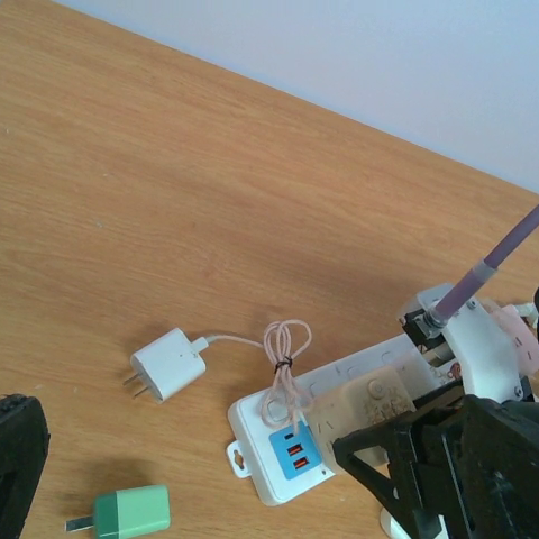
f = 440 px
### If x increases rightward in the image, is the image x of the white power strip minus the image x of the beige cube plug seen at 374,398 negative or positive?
negative

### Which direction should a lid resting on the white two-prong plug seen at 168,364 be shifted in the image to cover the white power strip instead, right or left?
right

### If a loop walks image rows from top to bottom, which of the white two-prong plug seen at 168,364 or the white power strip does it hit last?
the white power strip

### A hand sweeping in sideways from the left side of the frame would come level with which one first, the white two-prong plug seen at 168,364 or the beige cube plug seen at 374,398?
the white two-prong plug

